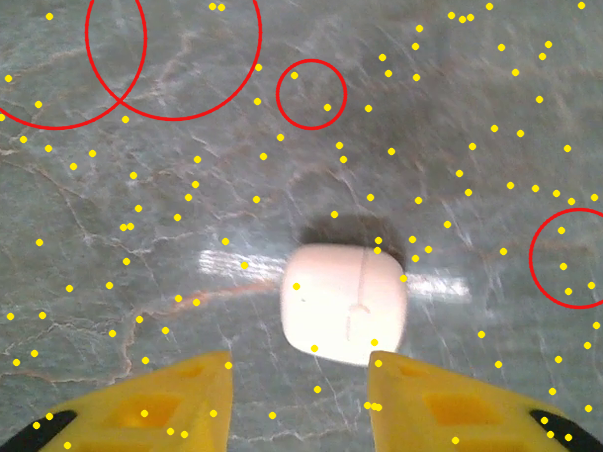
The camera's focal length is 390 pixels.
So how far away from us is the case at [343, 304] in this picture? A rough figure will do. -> 13 cm
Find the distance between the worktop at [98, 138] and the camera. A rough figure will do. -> 15 cm
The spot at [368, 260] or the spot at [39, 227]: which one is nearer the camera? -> the spot at [368, 260]
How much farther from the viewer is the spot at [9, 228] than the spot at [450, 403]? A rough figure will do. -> 11 cm
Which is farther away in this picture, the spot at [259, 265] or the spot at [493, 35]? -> the spot at [259, 265]
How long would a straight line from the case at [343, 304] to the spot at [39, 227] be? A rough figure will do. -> 15 cm
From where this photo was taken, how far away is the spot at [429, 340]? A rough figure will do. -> 15 cm
